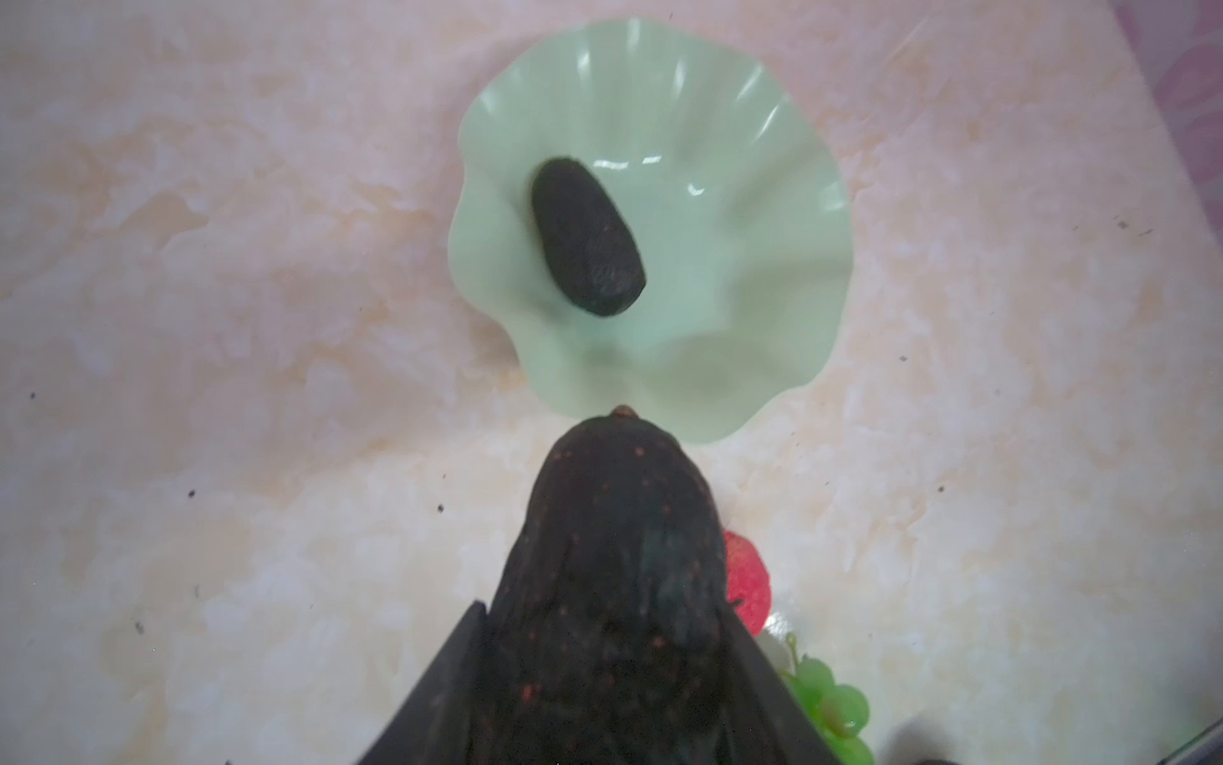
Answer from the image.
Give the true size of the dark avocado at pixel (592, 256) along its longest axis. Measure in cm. 9.2
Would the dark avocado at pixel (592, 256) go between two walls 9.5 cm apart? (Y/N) Y.
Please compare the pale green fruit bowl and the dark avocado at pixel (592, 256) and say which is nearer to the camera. dark avocado
